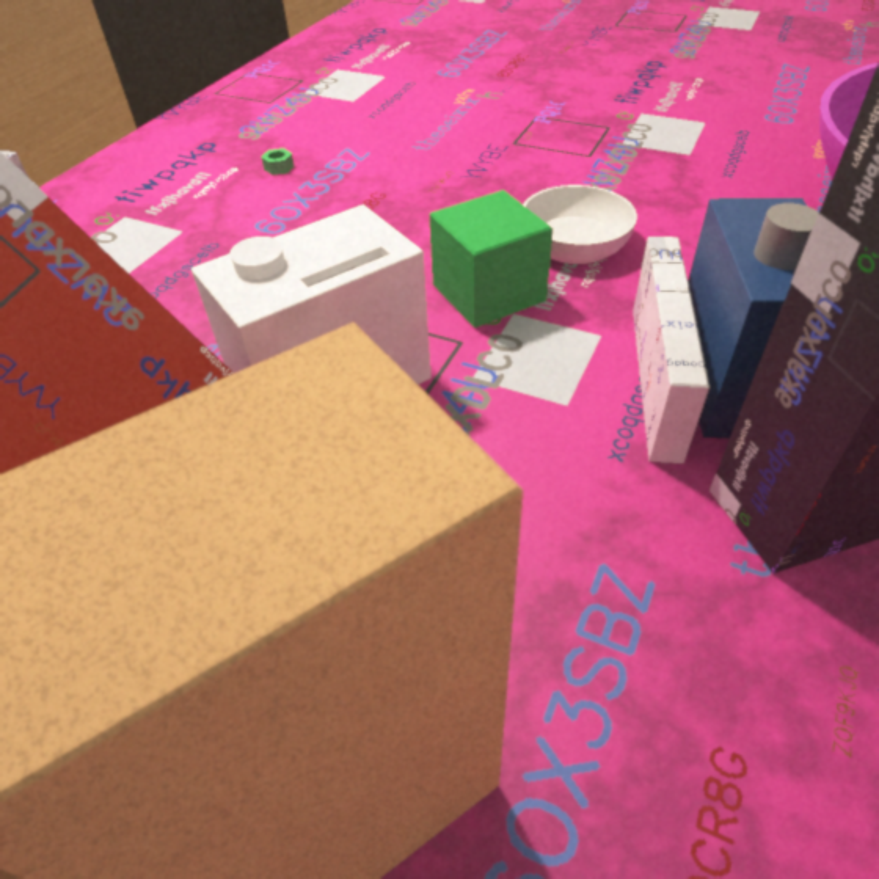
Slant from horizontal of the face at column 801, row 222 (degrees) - 1 deg
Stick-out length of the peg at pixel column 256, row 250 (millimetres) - 7 millimetres
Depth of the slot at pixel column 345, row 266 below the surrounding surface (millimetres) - 5 millimetres
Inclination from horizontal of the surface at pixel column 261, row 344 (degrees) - 90 deg
